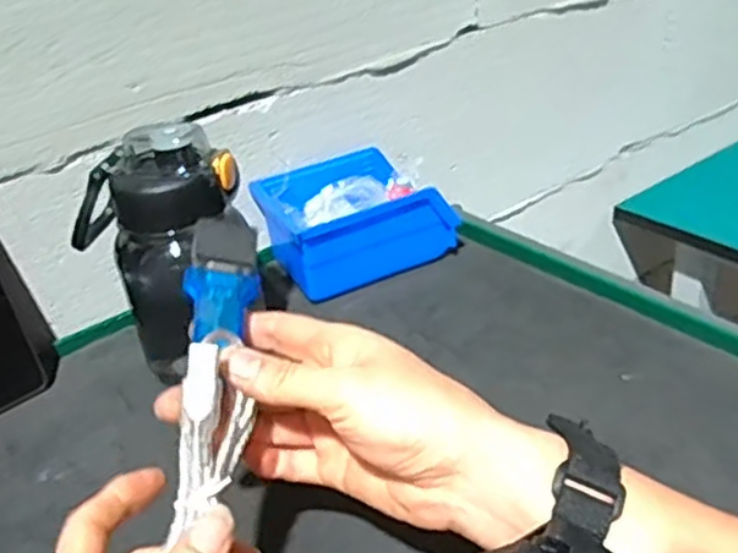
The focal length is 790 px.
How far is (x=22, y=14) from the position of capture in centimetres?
50.7

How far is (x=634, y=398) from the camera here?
483mm

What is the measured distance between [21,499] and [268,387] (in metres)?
0.228

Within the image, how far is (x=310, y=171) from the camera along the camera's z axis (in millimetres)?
678

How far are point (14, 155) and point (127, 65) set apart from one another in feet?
0.327

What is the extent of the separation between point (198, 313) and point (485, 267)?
314 mm

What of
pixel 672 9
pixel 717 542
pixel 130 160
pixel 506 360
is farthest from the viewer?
pixel 672 9

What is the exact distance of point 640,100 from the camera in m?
0.973

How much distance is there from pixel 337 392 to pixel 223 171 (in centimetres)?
21.1

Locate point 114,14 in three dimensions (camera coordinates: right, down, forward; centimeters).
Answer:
(-17.4, -17.9, 54.2)

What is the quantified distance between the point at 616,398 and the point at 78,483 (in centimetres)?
33.0

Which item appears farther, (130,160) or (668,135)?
(668,135)

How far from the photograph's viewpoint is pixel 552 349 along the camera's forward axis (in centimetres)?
53.8

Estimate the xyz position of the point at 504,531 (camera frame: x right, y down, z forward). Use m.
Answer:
(0.054, 0.102, 0.315)

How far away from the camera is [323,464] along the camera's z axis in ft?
1.227

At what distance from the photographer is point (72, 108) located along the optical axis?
1.795 feet

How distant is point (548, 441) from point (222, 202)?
0.838 feet

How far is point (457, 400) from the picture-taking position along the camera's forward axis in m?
0.319

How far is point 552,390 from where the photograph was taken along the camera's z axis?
50.6 centimetres

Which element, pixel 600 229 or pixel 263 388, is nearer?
pixel 263 388

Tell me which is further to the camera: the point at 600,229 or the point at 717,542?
the point at 600,229

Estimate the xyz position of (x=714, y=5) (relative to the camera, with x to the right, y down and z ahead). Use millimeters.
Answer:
(421, -331, 965)

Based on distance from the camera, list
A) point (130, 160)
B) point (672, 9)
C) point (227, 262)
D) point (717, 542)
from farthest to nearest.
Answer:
point (672, 9) > point (130, 160) > point (227, 262) > point (717, 542)
